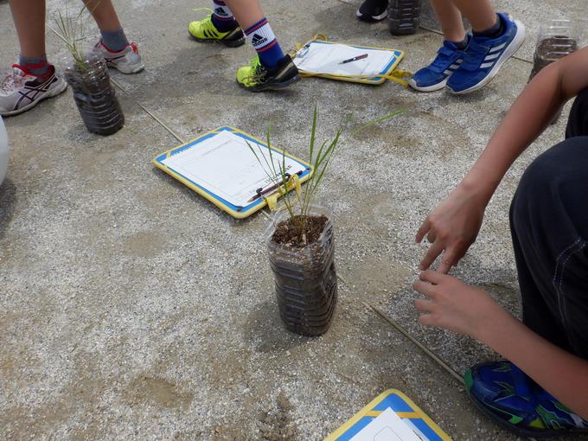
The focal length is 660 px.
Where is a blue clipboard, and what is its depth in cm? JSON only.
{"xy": [209, 192], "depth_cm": 141.7}
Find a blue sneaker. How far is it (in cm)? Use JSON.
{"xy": [519, 401], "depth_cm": 101.4}
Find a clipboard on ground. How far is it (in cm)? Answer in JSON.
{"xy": [232, 169], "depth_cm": 146.5}
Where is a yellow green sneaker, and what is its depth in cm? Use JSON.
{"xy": [267, 75], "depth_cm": 173.7}
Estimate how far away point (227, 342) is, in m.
1.162
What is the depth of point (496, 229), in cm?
129.4
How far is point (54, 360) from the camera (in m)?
1.162
